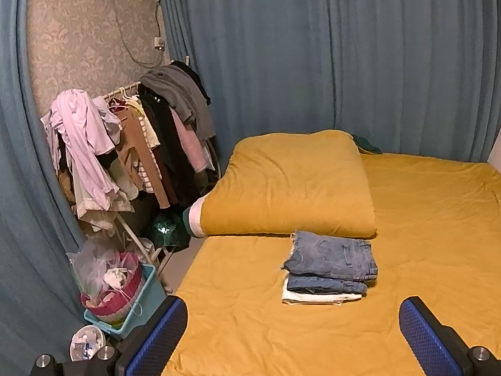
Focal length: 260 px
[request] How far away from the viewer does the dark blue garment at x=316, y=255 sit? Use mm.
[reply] 926 millimetres
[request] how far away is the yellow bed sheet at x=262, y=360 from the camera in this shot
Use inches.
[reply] 29.2 inches
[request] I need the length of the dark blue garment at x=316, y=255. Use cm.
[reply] 30.5 centimetres
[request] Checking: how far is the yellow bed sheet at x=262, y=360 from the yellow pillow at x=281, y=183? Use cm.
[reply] 83.0 centimetres
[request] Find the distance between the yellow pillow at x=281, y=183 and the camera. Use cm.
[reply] 128.2 centimetres
